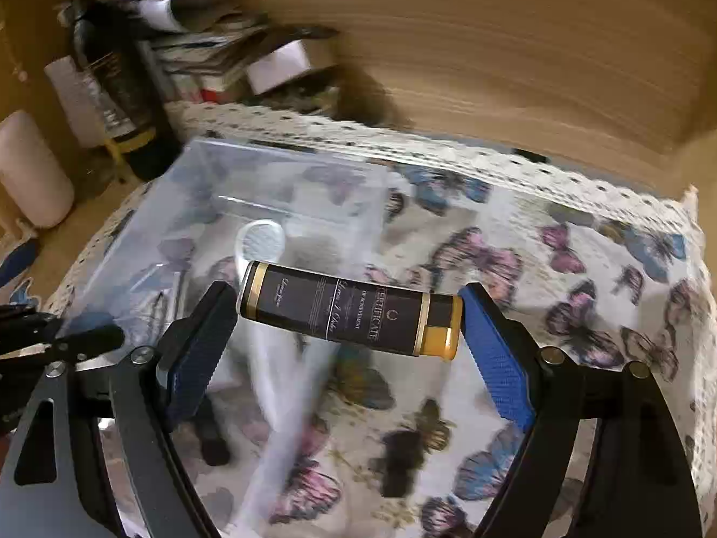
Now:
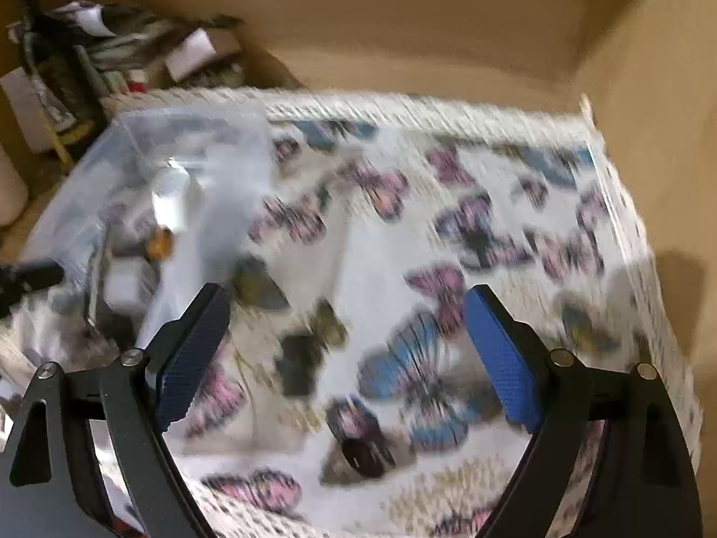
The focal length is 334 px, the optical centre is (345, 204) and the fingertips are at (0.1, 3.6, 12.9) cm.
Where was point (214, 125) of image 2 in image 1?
[308, 164]
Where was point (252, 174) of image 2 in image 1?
[355, 236]
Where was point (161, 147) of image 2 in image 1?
[240, 177]
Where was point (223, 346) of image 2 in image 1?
[320, 441]
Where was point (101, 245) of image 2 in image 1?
[170, 294]
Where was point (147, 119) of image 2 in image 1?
[228, 149]
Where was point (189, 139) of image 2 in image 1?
[275, 173]
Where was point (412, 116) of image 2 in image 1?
[525, 177]
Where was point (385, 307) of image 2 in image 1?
[490, 409]
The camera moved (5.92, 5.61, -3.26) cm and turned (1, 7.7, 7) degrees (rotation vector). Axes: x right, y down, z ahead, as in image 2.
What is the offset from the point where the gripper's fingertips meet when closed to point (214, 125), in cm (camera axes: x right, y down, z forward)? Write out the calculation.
In image 1: (308, 164)
Lens distortion: too large to triangulate
Depth by eye ≈ 26.2 cm
Right of the camera ≈ -11.2 cm
Down from the camera ≈ -6.7 cm
Offset = (right, down, depth) − fingertips = (-11.2, -6.7, 26.2) − (0.1, 3.6, 12.9) = (-11.3, -10.3, 13.3) cm
Would the fingertips close on that exact spot? no
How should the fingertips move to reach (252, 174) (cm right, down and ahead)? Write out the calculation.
In image 1: (355, 236)
Lens distortion: small
Corrected for the turn = (355, 236) rotated by (-1, -7.7, -7) degrees = (314, 243)
Shift in y = 243 − 174 = 69 px
Pixels from centre = 243 − 204 = 39 px
Depth = (focal length × move down − pixels from centre × move ahead) / shift = (334 × 5.61 − 39 × (-3.26)) / 69 = (1873.74 − (-127.14)) / 69 = 2000.88 / 69 = 29.0 cm
Right of the camera ≈ -8.3 cm
Down from the camera ≈ -2.7 cm
Offset = (right, down, depth) − fingertips = (-8.3, -2.7, 29.0) − (0.1, 3.6, 12.9) = (-8.4, -6.3, 16.1) cm
Would the fingertips close on that exact spot? no
